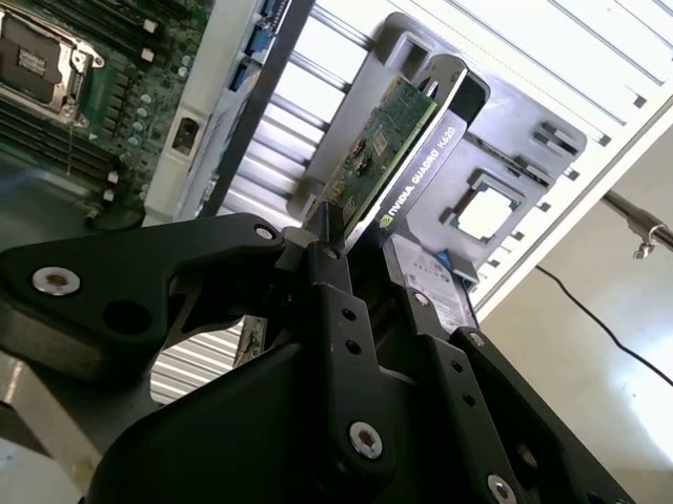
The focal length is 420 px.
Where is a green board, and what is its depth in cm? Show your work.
Position in the image: (398, 120)
Opposite edges: (341, 206), (417, 90)
Apparent size = √((417 − 341)² + (206 − 90)²) = 139 px
True size ≈ 4.4 cm
Depth = focal length × true size ÷ apparent size = 420 × 4.4 ÷ 139 = 13.3 cm
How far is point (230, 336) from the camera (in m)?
0.52
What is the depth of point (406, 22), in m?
0.34
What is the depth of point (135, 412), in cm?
6.4
